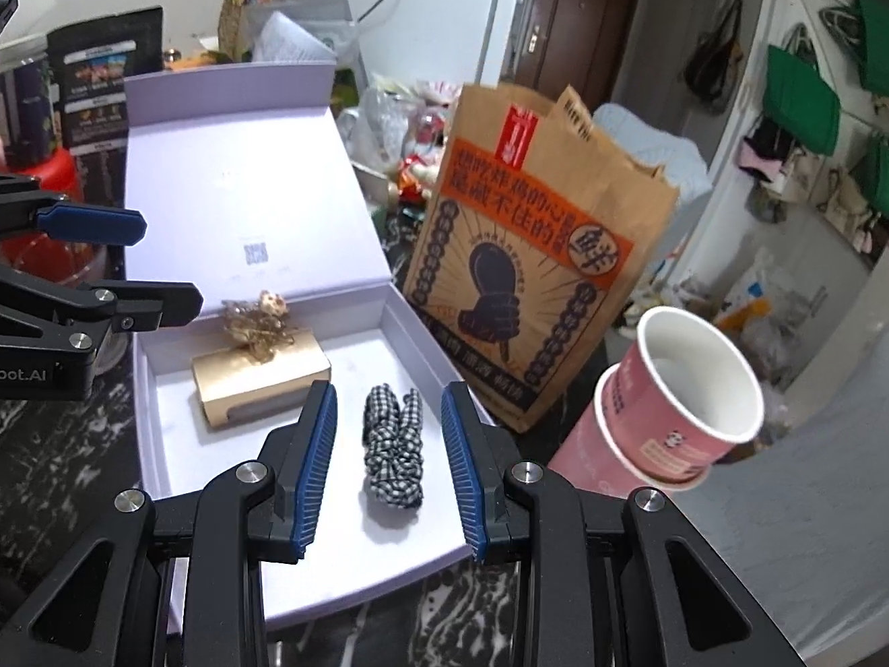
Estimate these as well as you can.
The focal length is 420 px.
1. How distant is the black-and-white checked scrunchie near (394, 440) from the white open box near (330, 542)? (Unit: centimetres) Round it.
8cm.
2. Teleop here, how wide is the black-and-white checked scrunchie so I can set the jaws? (Unit: centimetres) Round it.
4cm.
3. Now determine: the gold rectangular box near (256, 379) or the white open box near (330, 542), which is farther from the camera?
The gold rectangular box.
4. Length of the straight line joining the brown paper bag near (533, 255) and the gold rectangular box near (256, 379)? (Unit: centimetres) Round it.
21cm.
